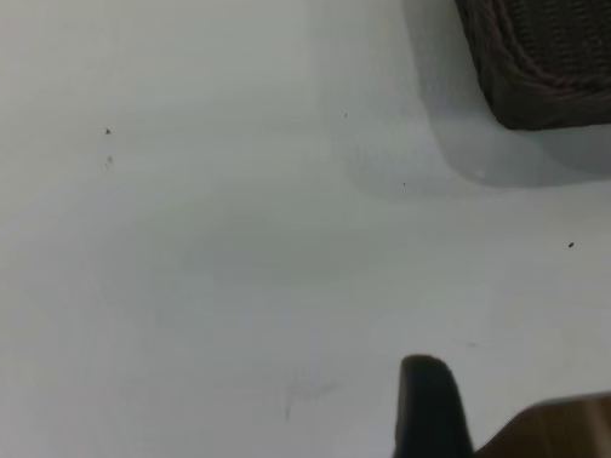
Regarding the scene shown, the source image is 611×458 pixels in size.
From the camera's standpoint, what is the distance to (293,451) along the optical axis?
0.40 metres

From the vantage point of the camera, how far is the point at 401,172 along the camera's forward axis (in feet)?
1.56

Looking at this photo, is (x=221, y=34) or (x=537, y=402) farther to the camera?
(x=221, y=34)

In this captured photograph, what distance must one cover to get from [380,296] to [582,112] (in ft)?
0.51

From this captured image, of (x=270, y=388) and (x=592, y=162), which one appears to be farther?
(x=592, y=162)

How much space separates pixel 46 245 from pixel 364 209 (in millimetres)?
194

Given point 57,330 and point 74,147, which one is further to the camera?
point 74,147

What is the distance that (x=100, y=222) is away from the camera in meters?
0.45

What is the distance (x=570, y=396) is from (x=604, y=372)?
25 mm

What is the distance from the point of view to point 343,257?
1.471 feet

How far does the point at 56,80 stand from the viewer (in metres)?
0.50

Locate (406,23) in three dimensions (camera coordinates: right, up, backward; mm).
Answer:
(71, 144, -525)

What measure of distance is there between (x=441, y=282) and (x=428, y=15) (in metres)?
0.20

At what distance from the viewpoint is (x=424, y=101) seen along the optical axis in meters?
0.50

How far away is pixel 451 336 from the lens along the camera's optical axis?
0.43m

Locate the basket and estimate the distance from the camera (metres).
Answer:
(564, 36), 0.496 metres

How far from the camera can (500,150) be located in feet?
1.59

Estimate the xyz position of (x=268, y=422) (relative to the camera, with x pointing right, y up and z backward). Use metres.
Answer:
(-0.020, -0.105, -0.402)
